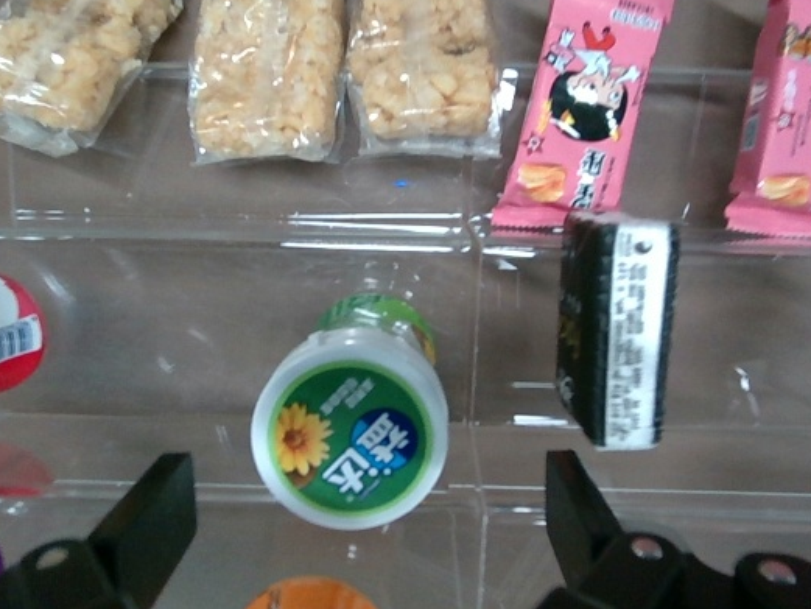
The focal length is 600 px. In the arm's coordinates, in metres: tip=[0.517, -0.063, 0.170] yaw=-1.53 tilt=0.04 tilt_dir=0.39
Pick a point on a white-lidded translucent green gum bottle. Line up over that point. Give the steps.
White-lidded translucent green gum bottle: pixel (351, 416)
Spot straight below the gripper: (379, 439)
Offset right in the picture ≈ -0.008 m
Offset up in the picture ≈ 0.007 m
Picture right, in the arm's axes = (cos(yaw), sin(yaw)) = (cos(-1.53), sin(-1.53)) = (0.041, -0.999)
Picture up, in the arm's axes = (-sin(yaw), cos(yaw)) = (0.999, 0.041)
Move = offset right · picture right + offset up · picture up = -0.008 · (0.041, -0.999) + 0.007 · (0.999, 0.041) = (0.007, 0.008) m
New position = tip + move = (0.517, -0.063) + (0.007, 0.008) = (0.524, -0.055) m
Length of the move = √(0.007² + 0.008²) = 0.011 m
Already lined up (within 0.02 m)? 0.011 < 0.02, so yes
